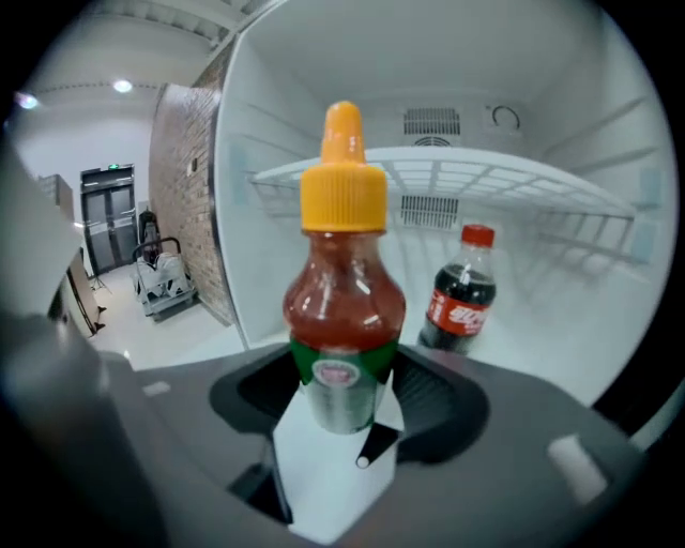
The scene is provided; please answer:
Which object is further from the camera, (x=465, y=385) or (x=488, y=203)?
(x=488, y=203)

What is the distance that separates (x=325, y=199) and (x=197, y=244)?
68.45 inches

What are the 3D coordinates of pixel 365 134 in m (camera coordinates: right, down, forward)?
(0.036, -0.234, 0.230)

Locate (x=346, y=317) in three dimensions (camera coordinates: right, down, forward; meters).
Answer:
(0.001, 0.017, 0.054)

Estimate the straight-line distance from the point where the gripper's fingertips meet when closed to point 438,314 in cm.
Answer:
9.5

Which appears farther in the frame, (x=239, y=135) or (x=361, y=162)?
(x=239, y=135)

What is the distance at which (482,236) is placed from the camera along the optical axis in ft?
0.34

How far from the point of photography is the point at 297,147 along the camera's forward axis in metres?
0.19

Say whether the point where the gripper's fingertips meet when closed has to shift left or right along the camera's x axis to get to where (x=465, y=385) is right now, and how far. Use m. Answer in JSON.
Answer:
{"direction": "right", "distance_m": 0.046}

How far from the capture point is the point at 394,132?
0.686 ft

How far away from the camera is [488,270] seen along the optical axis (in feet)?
0.37

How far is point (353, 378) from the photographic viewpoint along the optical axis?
0.06 metres

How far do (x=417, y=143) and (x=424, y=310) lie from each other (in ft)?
0.92

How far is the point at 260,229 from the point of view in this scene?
176 millimetres

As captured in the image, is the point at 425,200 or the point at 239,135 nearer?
the point at 239,135

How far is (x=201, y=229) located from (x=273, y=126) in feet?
4.51

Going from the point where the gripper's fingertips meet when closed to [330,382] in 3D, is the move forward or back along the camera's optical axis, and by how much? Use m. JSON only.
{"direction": "back", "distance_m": 0.045}

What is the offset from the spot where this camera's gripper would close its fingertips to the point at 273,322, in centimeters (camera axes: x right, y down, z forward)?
(-9.6, 2.4, 10.9)

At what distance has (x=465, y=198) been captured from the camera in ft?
0.64

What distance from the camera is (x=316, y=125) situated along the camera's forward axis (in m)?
0.21

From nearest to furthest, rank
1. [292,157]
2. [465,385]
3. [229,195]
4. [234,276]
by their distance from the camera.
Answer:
[465,385], [229,195], [234,276], [292,157]

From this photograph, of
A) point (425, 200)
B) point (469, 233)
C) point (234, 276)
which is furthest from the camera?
point (425, 200)

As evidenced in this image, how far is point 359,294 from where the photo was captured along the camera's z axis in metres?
0.06

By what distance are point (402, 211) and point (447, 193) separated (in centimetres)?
7.9

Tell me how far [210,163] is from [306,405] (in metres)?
0.30

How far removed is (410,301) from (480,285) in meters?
0.18

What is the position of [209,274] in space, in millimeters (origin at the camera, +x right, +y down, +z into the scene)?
(-1189, 47, 1173)
